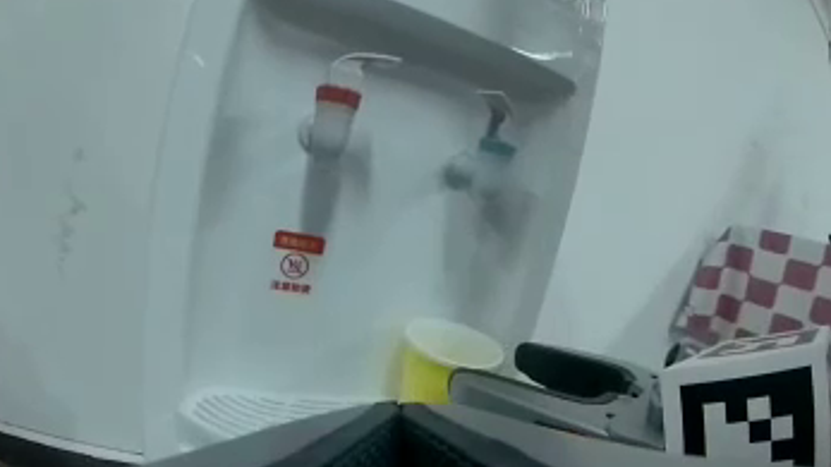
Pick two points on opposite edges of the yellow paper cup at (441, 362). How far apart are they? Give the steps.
Physical size ≈ 6.4 cm
Opposite edges: (403, 359), (497, 367)
Size in the image = √((497 − 403)² + (367 − 359)²) = 94 px
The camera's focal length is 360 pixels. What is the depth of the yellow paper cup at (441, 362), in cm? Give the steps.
Distance = focal length × physical size / size in the image = 360 × 6.4 / 94 = 24.5 cm
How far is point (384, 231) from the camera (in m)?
0.254
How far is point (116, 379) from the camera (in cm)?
43.0
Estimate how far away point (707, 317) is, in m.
0.770
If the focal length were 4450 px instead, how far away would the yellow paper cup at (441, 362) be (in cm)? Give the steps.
Distance = focal length × physical size / size in the image = 4450 × 6.4 / 94 = 303.0 cm
